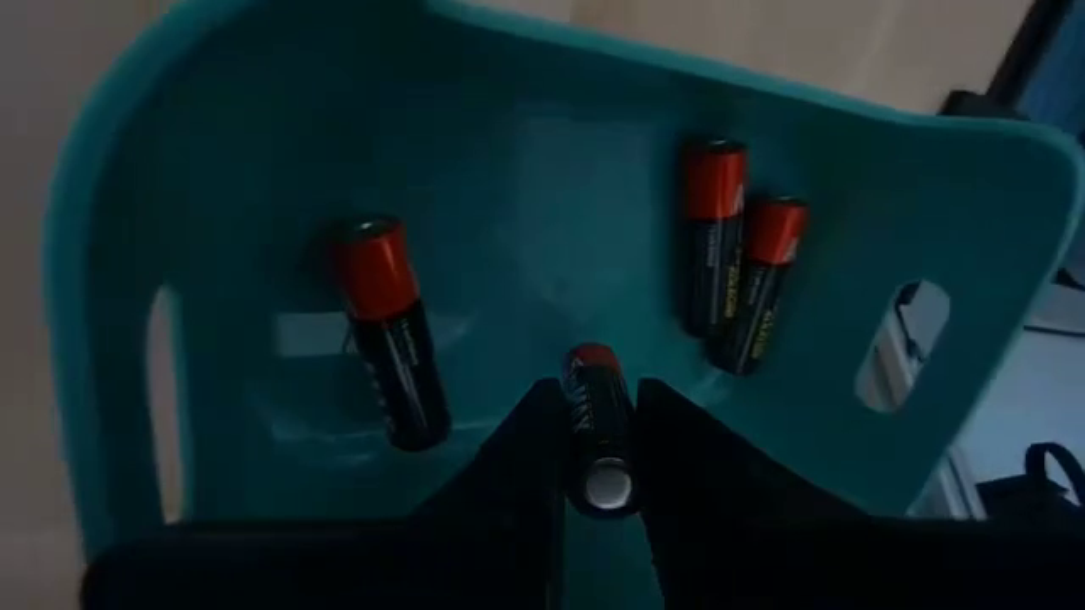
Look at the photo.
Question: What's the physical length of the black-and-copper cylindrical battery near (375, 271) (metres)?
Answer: approx. 0.051 m

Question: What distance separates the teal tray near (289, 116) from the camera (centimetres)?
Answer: approx. 9.1 cm

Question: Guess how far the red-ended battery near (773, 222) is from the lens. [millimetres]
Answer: approx. 138 mm

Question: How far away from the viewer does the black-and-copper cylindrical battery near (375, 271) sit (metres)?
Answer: approx. 0.098 m

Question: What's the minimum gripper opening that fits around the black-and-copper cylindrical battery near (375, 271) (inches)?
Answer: approx. 0.5 in

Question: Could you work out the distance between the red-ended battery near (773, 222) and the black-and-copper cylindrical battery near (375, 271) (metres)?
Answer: approx. 0.098 m

